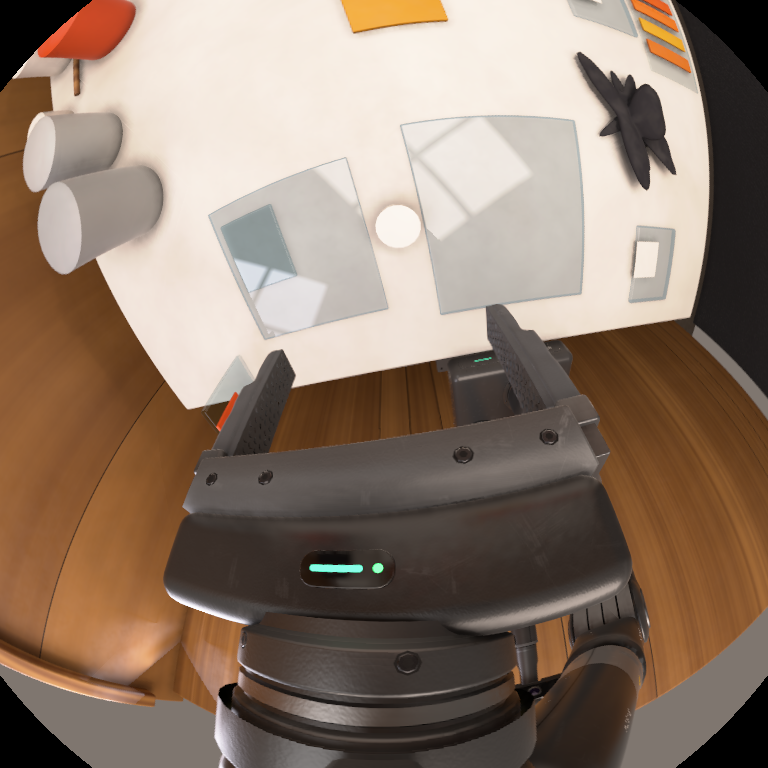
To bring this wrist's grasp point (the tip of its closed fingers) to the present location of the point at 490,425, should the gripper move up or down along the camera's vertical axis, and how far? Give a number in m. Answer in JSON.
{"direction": "down", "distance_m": 0.032}

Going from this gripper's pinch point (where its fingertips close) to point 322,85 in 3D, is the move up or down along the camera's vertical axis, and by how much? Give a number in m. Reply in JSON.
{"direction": "up", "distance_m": 0.525}

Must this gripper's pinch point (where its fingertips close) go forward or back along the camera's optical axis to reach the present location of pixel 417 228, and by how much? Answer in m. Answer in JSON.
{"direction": "forward", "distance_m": 0.308}

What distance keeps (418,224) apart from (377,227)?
72mm

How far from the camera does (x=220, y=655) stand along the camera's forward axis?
1.964ft

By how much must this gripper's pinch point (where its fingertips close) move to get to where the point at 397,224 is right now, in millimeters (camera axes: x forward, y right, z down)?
(304, 24, -257)

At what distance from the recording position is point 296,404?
161.8 centimetres

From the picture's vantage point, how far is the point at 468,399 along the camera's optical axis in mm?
726

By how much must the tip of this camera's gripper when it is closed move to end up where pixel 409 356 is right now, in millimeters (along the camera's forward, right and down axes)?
(563, 64, -46)

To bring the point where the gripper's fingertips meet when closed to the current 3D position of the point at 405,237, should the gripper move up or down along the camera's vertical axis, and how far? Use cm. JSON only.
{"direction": "up", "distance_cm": 23.9}

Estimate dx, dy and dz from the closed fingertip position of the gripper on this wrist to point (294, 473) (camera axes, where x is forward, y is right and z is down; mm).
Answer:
(-84, -22, 45)

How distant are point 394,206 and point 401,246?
0.249 ft

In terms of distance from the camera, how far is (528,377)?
3.70 inches

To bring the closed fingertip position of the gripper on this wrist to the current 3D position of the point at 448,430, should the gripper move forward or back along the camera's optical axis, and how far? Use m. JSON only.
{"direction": "back", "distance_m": 0.085}

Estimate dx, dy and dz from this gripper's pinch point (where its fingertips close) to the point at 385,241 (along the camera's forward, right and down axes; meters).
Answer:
(0.325, 0.003, -0.233)

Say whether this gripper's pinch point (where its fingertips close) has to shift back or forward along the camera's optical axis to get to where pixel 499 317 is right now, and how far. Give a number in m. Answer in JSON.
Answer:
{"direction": "back", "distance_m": 0.027}

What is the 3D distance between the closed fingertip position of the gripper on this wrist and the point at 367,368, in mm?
589

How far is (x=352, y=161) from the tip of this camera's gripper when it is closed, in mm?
485

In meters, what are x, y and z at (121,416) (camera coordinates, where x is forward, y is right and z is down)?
(0.756, -0.966, 0.120)

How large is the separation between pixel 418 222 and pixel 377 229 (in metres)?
0.073
